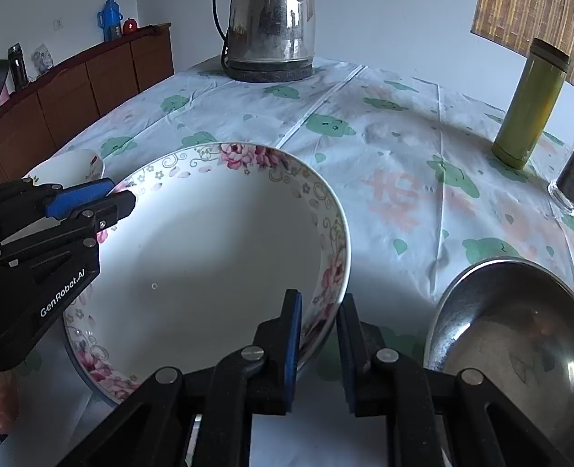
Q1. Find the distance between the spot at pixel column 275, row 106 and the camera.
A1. 13.7 in or so.

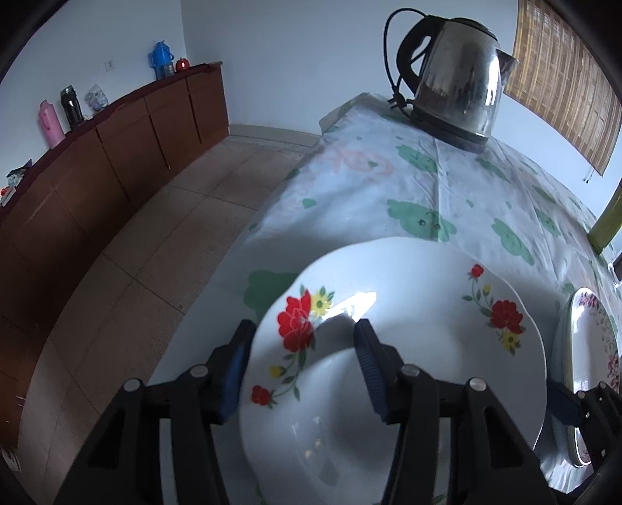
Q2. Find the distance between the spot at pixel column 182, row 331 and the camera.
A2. 5.1 in or so.

